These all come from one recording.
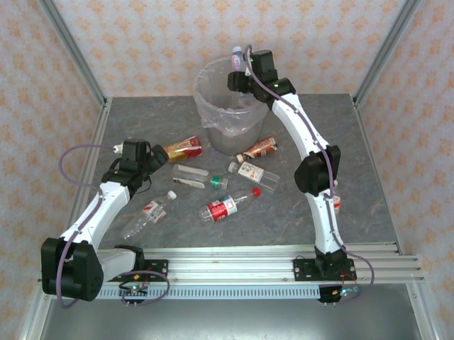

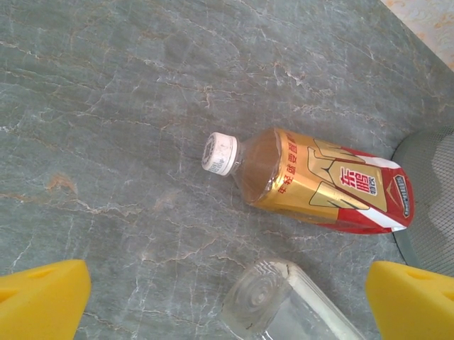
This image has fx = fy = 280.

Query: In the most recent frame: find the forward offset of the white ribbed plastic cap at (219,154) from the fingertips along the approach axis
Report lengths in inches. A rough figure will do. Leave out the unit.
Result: 5
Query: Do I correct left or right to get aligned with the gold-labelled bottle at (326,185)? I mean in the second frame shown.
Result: right
